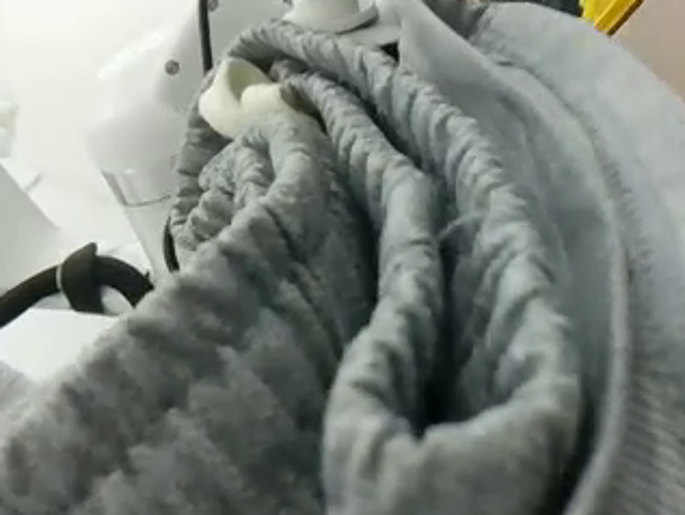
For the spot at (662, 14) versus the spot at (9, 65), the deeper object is the spot at (9, 65).
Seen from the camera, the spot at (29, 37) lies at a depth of 14 ft.
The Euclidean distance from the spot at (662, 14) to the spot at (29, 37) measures 15 ft.
